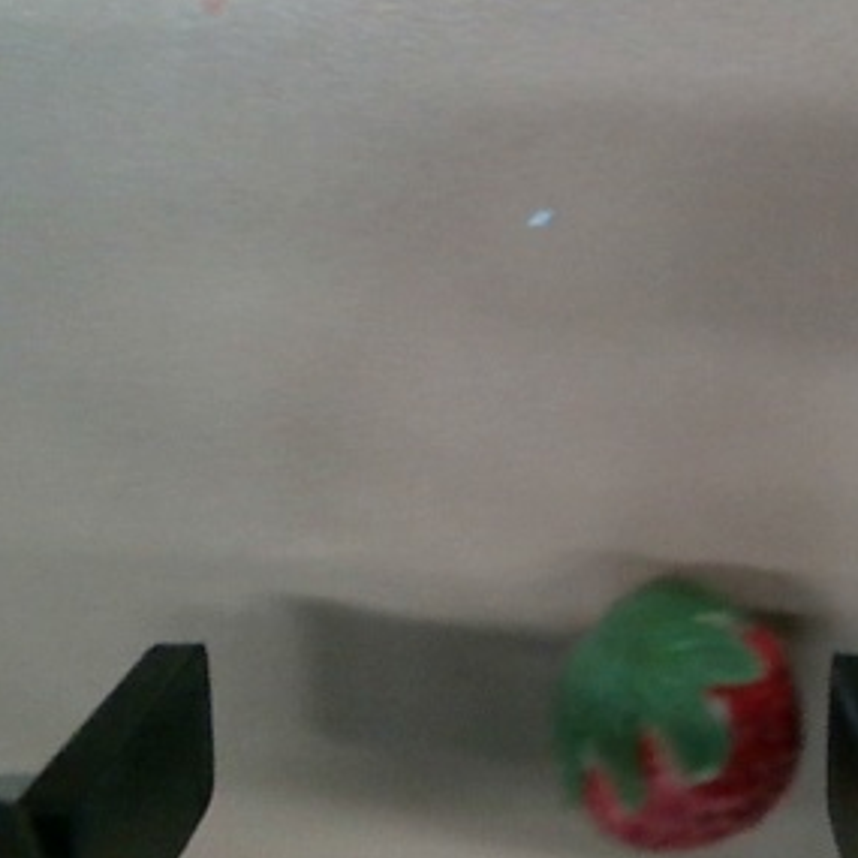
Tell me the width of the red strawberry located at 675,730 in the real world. Maybe 1.2 in.
